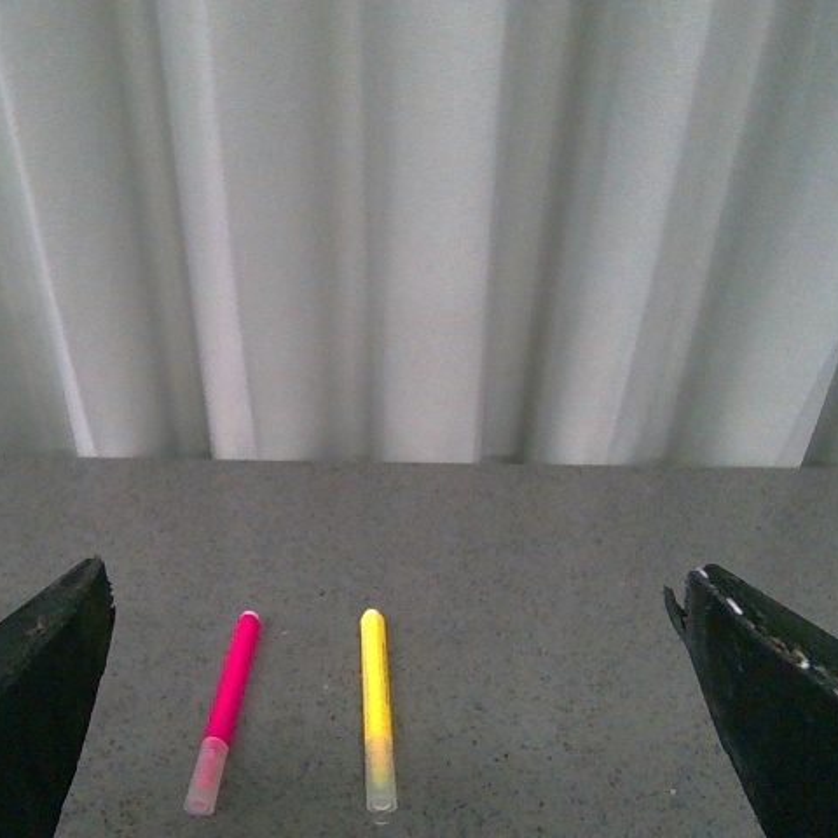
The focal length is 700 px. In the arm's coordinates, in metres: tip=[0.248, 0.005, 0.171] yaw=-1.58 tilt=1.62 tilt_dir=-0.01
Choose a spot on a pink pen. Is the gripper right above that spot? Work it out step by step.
Pink pen: pixel (236, 671)
Going straight down, the gripper lands: below the image
Gap right in the image ≈ -0.074 m
Gap up in the image ≈ 0.228 m
Image right, in the arm's axes = (cos(yaw), sin(yaw)) = (cos(-1.58), sin(-1.58)) = (-0.009, -1.000)
Image up, in the arm's axes = (-sin(yaw), cos(yaw)) = (1.000, -0.009)
Move = gap right × image right + gap up × image up = -0.074 × (-0.009, -1.000) + 0.228 × (1.000, -0.009) = (0.229, 0.072) m
New position = tip + move = (0.248, 0.005) + (0.229, 0.072) = (0.477, 0.077) m
Distance to move = √(0.229² + 0.072²) = 0.240 m
Lined up (within 0.02 m)? 0.240 ≥ 0.02, so no
